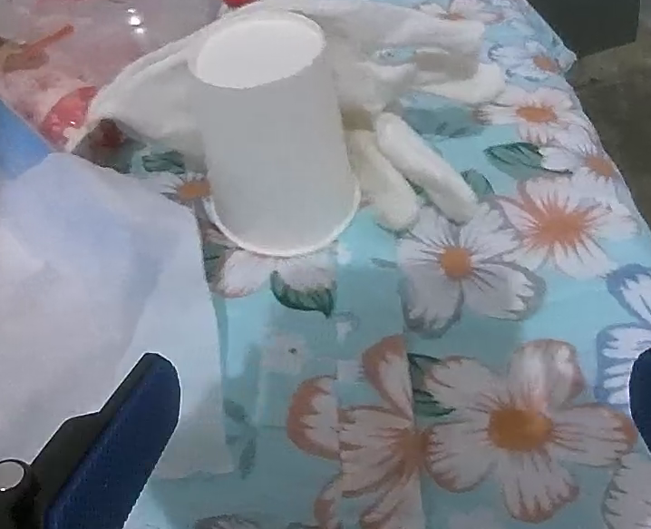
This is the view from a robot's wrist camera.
Q: depth from camera for the tablecloth located at [497, 422]
Not visible? Then just say 'none'.
A: 0.179m.
Q: Check if the upturned white paper cup is closer to camera than the point at [359, 522]. Write 1 for yes and 0 for no. Not visible? Then just say 'none'.
A: 0.
